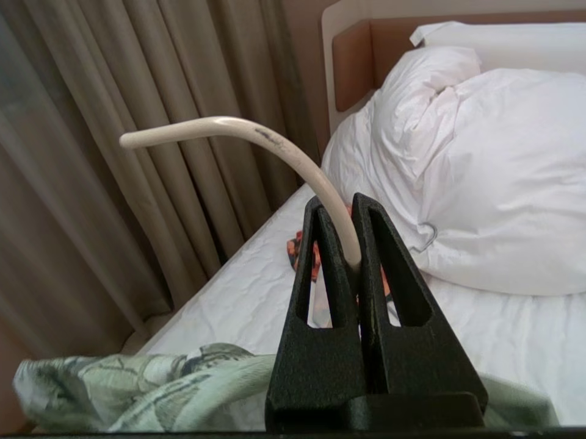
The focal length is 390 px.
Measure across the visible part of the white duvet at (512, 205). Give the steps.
Actual span ≈ 57.8 cm
Endpoints: (500, 292), (533, 70)
Apparent span = √((533 - 500)² + (292 - 70)²) = 224 px
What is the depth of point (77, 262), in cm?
159.8
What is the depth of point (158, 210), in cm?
165.0
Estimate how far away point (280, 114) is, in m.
2.114
